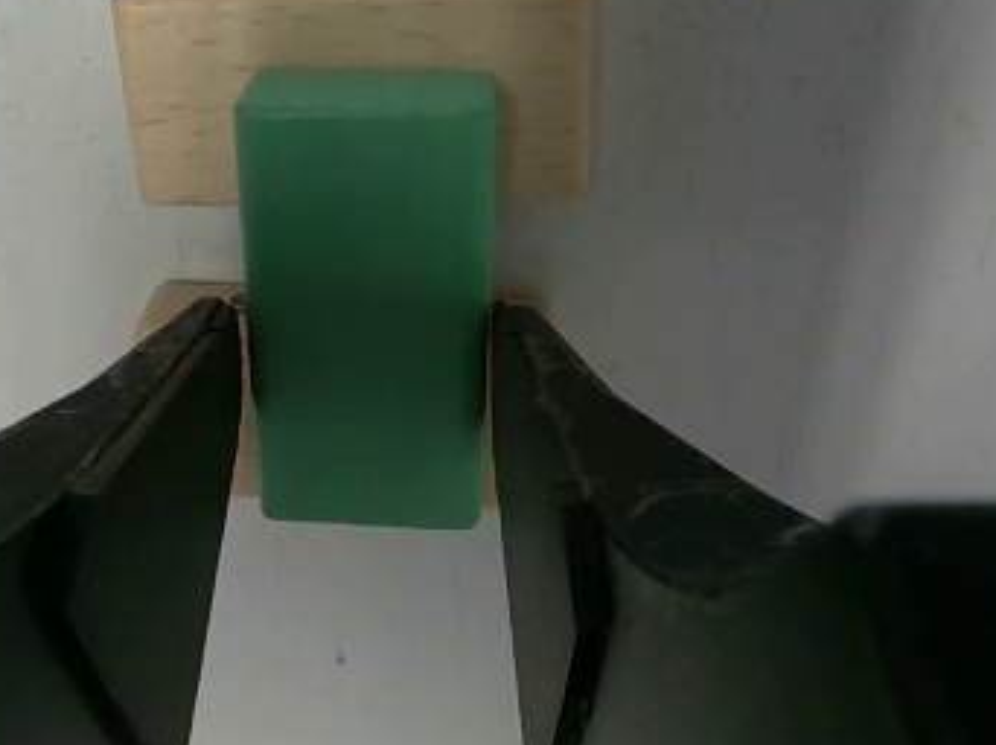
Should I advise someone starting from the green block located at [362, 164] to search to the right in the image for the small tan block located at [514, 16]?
yes
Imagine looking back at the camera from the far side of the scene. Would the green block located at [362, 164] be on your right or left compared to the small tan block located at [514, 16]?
right
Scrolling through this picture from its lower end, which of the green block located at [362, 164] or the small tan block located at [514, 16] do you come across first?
the green block
